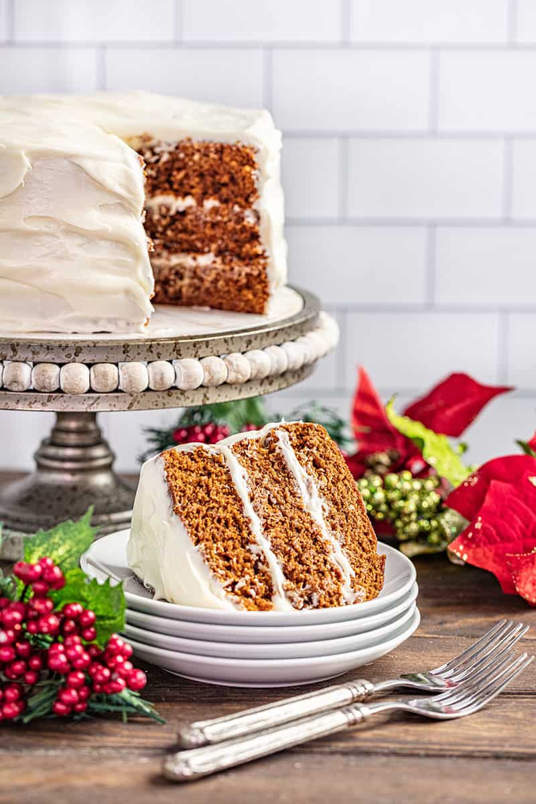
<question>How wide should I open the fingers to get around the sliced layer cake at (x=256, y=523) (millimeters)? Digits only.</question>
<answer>123</answer>
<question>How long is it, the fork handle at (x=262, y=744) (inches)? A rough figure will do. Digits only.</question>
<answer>4</answer>
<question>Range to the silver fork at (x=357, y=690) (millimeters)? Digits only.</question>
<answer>743</answer>
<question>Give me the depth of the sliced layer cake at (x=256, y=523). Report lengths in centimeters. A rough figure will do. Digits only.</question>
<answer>80</answer>
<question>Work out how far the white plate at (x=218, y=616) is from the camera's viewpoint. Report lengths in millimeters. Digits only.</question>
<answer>749</answer>
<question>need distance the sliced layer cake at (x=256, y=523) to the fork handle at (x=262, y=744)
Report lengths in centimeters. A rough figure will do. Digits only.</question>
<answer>13</answer>
